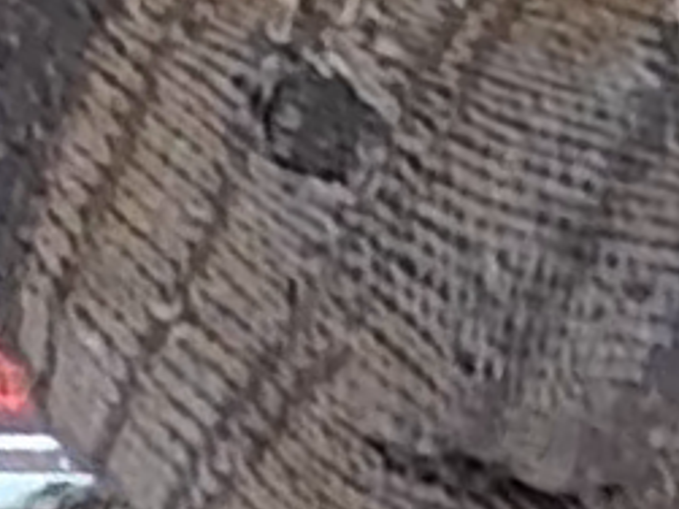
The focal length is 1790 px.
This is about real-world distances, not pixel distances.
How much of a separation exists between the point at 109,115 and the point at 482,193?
42 mm

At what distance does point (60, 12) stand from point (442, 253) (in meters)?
0.05

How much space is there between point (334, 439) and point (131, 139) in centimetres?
3.9

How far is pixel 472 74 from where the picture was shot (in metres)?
0.19

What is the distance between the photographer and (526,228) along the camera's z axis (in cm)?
18.4

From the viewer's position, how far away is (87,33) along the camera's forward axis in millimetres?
199

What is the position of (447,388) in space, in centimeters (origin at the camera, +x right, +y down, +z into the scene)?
(1.1, 1.4, 18.9)

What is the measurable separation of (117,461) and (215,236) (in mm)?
34

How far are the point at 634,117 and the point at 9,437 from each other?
4.752 feet

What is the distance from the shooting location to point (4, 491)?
1.60 metres

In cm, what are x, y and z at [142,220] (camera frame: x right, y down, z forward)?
(-2.1, -0.4, 19.3)

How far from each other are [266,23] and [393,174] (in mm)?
23

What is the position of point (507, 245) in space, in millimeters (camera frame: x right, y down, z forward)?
(17, -1, 184)

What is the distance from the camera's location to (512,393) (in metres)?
0.19

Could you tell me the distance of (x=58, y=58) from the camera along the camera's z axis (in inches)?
7.82

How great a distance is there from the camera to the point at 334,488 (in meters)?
0.20

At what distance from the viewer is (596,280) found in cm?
18.3

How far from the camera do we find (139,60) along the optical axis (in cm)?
19.7
